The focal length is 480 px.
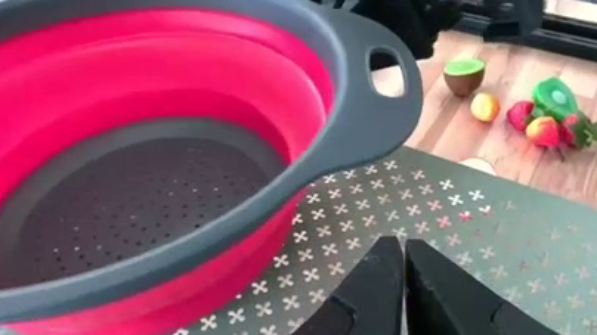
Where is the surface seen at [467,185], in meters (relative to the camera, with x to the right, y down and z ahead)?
(0.087, 0.009, 0.238)

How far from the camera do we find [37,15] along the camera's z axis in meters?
0.25

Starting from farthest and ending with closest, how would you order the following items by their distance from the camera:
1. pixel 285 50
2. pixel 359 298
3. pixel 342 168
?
pixel 285 50 > pixel 342 168 > pixel 359 298

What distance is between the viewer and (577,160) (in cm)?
45.5

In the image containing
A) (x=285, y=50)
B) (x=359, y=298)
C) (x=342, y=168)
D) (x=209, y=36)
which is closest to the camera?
(x=359, y=298)

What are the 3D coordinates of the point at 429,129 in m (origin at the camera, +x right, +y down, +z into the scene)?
(0.144, -0.042, 0.513)

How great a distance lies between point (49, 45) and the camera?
25.9 centimetres

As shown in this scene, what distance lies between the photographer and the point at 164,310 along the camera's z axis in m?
0.17

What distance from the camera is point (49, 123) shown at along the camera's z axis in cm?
26.2

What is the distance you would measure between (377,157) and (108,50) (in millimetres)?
184

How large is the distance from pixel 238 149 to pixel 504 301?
20.6 cm

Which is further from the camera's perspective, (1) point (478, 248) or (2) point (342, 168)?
(1) point (478, 248)

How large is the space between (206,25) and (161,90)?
0.144 feet

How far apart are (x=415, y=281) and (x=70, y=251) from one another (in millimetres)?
186

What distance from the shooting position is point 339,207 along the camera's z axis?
0.24 metres

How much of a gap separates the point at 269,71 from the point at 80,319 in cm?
14.5

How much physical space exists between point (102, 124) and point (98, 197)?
0.05 m

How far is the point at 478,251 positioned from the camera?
0.21 metres

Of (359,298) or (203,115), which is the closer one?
(359,298)

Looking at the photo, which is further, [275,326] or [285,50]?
[285,50]

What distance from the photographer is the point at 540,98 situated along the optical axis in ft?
1.61

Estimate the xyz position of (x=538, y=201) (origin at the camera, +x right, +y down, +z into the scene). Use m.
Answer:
(0.119, 0.017, 0.224)

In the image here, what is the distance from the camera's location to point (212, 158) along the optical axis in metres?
0.26
